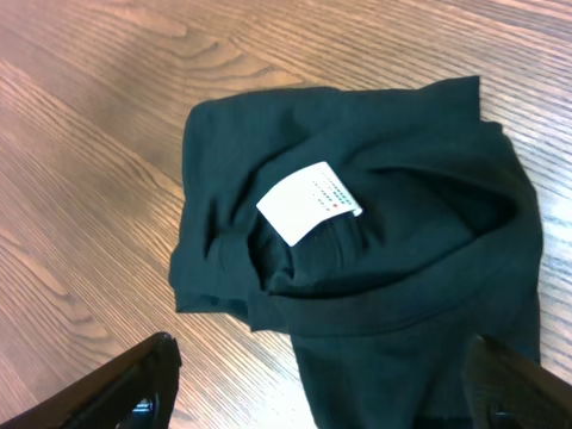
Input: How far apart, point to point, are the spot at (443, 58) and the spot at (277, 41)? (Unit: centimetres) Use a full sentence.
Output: The direct distance between the spot at (443, 58) and the spot at (277, 41) works out to 12.9 centimetres.
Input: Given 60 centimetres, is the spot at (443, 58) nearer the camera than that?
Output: yes
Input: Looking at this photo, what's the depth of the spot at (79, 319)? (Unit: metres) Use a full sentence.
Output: The spot at (79, 319) appears at a camera distance of 0.400 metres.
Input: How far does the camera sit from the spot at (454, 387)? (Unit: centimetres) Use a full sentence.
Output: In this image, the depth of the spot at (454, 387) is roughly 20.7 centimetres.
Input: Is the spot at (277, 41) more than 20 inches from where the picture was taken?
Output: no
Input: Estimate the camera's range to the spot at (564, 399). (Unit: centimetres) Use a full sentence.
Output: Seen from the camera, the spot at (564, 399) lies at a depth of 5.8 centimetres.
